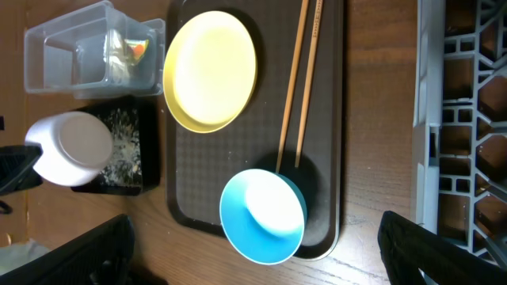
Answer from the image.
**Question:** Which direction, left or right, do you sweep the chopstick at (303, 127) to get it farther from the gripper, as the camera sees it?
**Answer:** right

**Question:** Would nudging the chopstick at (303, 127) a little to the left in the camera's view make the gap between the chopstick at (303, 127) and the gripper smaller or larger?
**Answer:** smaller

